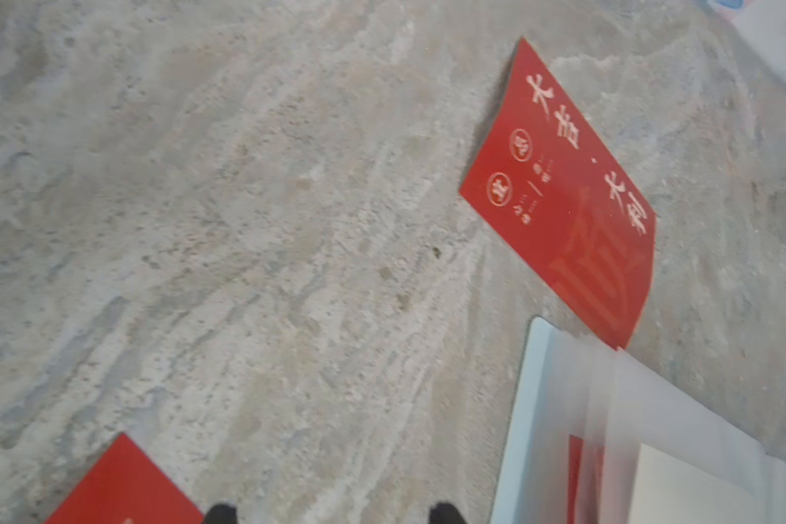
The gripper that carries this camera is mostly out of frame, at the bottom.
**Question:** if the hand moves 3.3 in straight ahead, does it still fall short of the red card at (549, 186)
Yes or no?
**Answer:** Yes

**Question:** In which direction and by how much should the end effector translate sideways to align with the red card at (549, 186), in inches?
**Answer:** right 4.1

